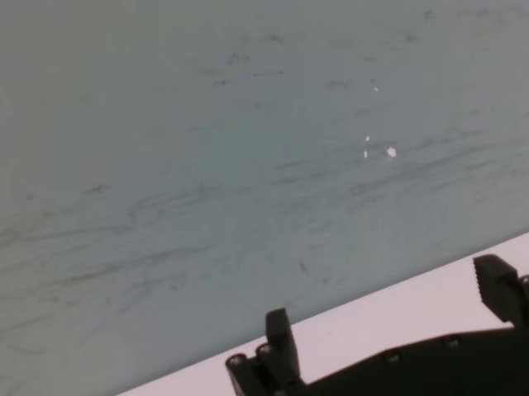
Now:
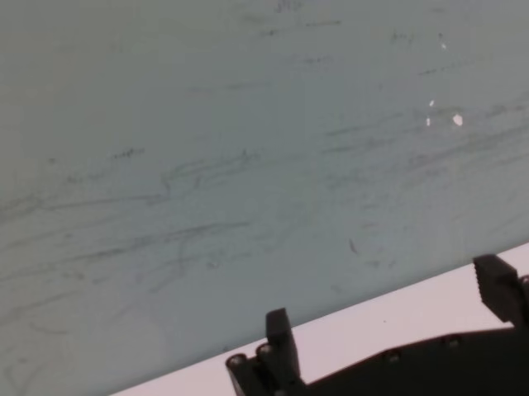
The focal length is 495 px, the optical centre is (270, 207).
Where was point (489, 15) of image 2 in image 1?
[414, 62]
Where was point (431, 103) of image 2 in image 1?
[367, 138]
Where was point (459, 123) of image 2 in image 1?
[393, 154]
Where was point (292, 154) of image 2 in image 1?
[244, 186]
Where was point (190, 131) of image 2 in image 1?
[153, 169]
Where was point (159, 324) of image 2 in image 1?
[128, 341]
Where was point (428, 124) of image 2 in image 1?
[365, 157]
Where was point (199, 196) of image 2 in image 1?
[162, 225]
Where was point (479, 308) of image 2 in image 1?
[412, 317]
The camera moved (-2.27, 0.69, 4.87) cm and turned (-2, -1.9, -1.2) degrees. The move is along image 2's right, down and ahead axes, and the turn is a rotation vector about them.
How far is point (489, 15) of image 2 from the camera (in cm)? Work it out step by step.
In image 1: (414, 62)
Lens distortion: small
Without the rotation = (414, 62) rotated by (2, 1.9, 1.2) degrees = (437, 45)
Disparity in x = 437 − 489 = -52 px
Pixels from centre = 437 − 270 = 167 px
Depth = (focal length × move right − pixels from centre × move ahead) ÷ disparity = (495 × (-2.27) − 167 × 4.87) ÷ (-52) = (-1123.65 − 813.29) ÷ (-52) = -1936.94 ÷ (-52) = 37.2 cm
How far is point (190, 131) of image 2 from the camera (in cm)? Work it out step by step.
In image 1: (153, 169)
Lens distortion: small
Without the rotation = (153, 169) rotated by (2, 1.9, 1.2) degrees = (171, 150)
Disparity in x = 171 − 190 = -19 px
Pixels from centre = 171 − 270 = -99 px
Depth = (focal length × move right − pixels from centre × move ahead) ÷ disparity = (495 × (-2.27) − (-99) × 4.87) ÷ (-19) = (-1123.65 − (-482.13)) ÷ (-19) = -641.52 ÷ (-19) = 33.8 cm
